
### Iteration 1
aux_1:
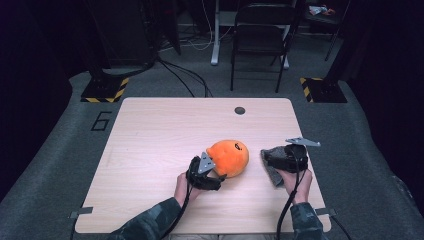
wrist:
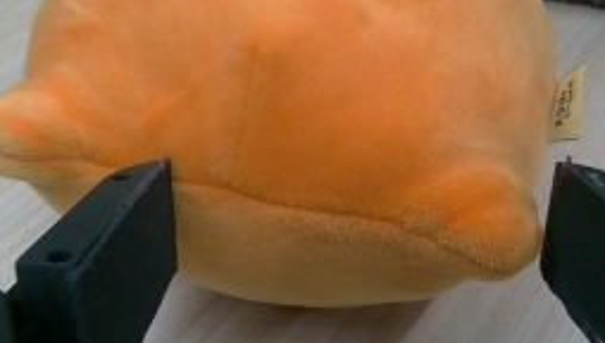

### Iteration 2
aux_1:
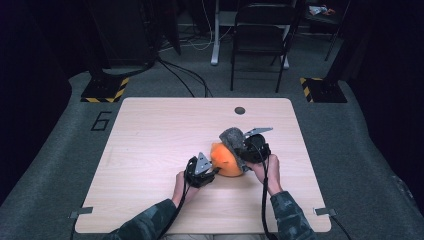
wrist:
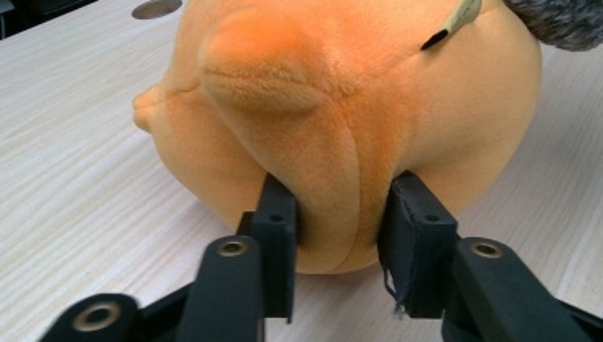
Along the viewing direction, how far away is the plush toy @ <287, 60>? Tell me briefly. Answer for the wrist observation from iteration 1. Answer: I'd say 0.100 metres.
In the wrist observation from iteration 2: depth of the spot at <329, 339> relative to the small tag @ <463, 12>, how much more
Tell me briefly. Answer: It's 0.041 metres farther away.
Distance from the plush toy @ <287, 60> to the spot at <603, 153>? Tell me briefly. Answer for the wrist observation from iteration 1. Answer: Straight line: 0.139 metres.
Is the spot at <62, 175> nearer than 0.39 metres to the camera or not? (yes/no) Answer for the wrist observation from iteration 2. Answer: Yes
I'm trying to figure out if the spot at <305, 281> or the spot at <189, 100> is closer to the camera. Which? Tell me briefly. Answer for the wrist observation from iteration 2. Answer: That's the spot at <189, 100>.
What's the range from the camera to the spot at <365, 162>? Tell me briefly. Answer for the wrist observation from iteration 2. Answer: Approximately 0.083 metres.
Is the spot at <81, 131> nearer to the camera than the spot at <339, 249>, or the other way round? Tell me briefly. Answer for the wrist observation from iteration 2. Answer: Going with the spot at <339, 249>.
